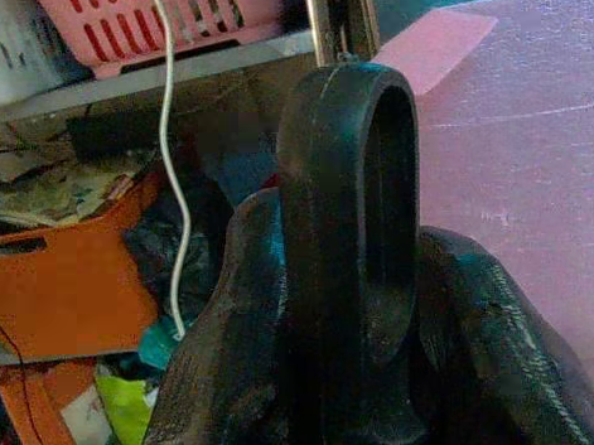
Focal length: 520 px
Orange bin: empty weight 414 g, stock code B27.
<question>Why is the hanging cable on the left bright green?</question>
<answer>The hanging cable is actually white or pale grey, not bright green.</answer>
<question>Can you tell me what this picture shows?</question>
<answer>A black looped object sits between dark gripper fingers in front of a pinkish-purple surface, with a hanging cable and shelves of colourful baskets and bins on the left.</answer>
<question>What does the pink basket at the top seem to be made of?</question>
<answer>It seems to be made of plastic.</answer>
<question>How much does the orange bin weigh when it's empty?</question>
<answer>The orange bin weighs 414 g when empty.</answer>
<question>i need the depth for the point near (348, 214)
No need to be exact. Don't use digits.</question>
<answer>two inches</answer>
<question>At what distance from the camera does the spot at (584, 167) appear? No need to be exact. Don't use digits.</question>
<answer>eleven inches</answer>
